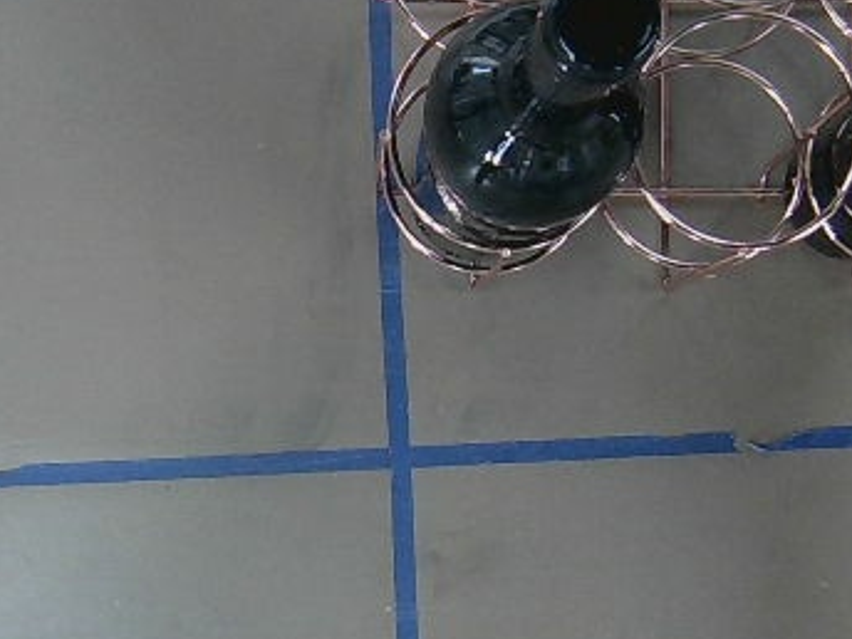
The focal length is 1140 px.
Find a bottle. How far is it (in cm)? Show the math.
Location: (511, 184)
Opposite edges: (430, 84), (643, 118)
Span in pixels = √((643 − 430)² + (118 − 84)²) = 216 px
Real span ≈ 6.8 cm
Depth = focal length × real span ÷ span in pixels = 1140 × 6.8 ÷ 216 = 35.9 cm
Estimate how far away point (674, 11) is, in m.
0.522
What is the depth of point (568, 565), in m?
0.525
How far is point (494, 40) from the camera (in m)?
0.346
